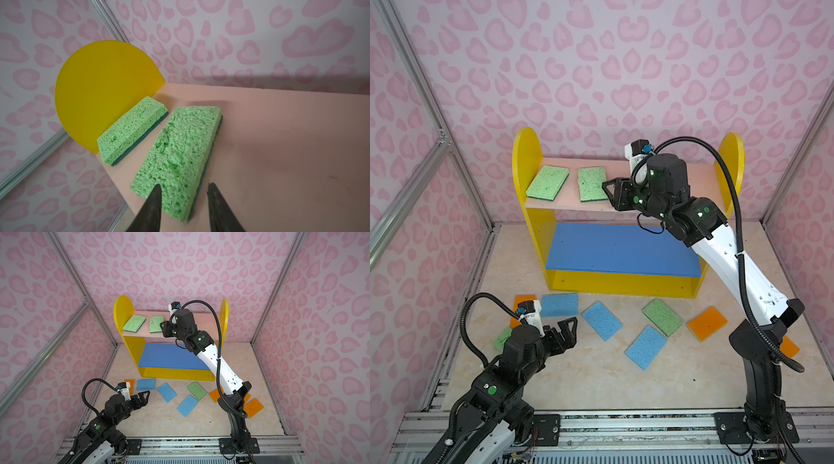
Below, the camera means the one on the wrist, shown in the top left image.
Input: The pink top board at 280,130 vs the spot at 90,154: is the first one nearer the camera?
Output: Yes.
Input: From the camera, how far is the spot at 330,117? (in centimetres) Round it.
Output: Around 12 cm.
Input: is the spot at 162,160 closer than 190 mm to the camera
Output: Yes.
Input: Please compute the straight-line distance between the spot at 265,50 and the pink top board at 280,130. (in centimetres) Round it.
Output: Around 27 cm.
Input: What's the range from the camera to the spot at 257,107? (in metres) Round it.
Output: Around 0.16 m.
